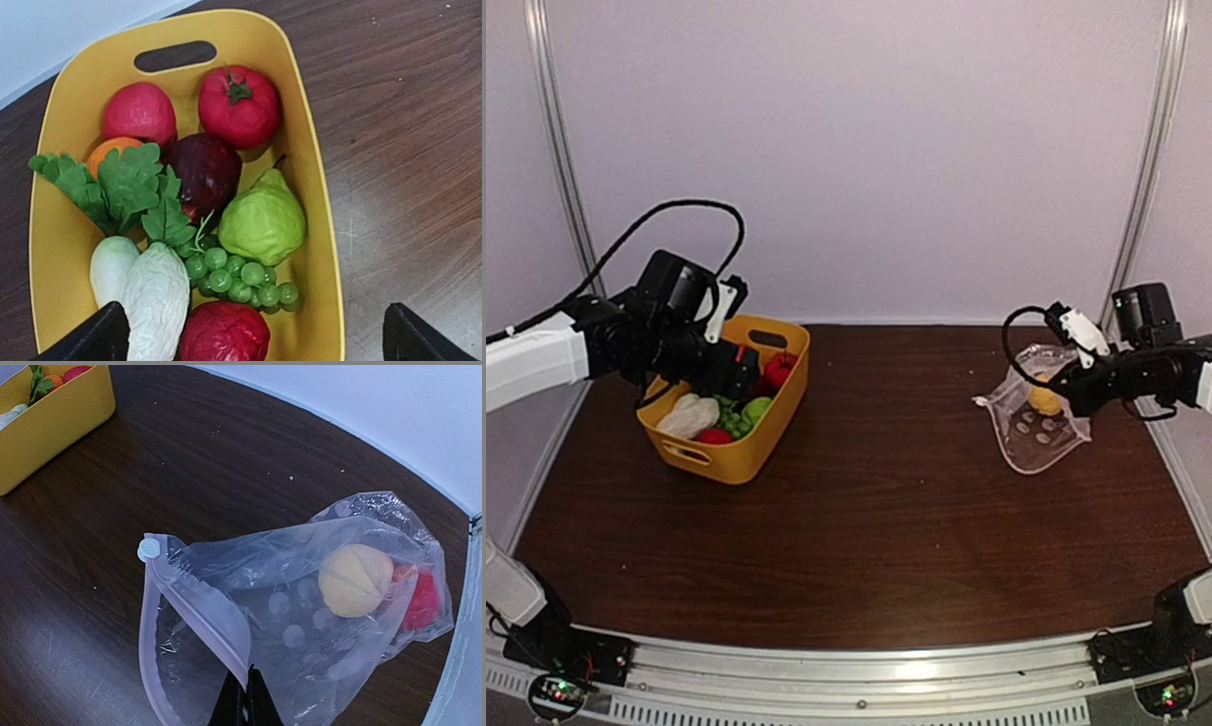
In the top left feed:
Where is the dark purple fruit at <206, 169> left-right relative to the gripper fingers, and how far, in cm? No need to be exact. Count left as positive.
4
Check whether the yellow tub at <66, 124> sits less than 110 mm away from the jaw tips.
no
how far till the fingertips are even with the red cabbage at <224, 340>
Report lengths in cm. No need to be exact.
7
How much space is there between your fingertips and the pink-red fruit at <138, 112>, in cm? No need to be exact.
23
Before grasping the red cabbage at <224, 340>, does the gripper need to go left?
yes
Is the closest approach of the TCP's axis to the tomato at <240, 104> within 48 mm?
yes
